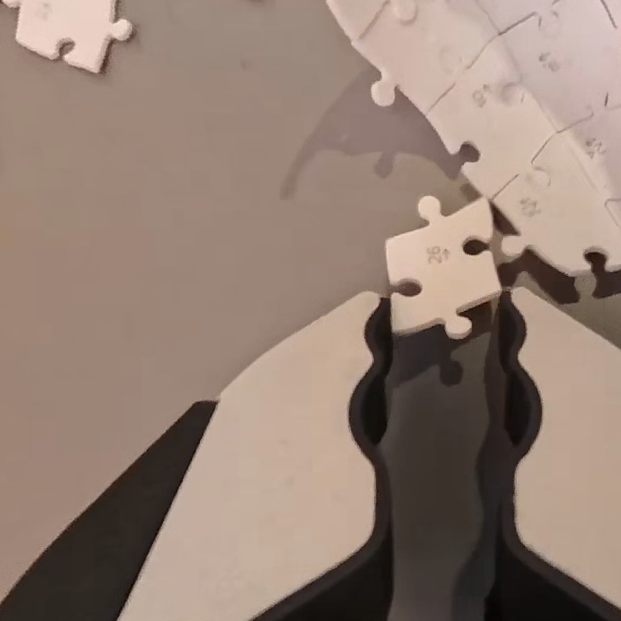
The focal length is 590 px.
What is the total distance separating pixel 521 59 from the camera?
0.452 ft

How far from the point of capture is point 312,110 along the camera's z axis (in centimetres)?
16.7

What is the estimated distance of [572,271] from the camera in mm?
129

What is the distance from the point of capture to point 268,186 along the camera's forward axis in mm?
166

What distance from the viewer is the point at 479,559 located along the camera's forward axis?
0.13m
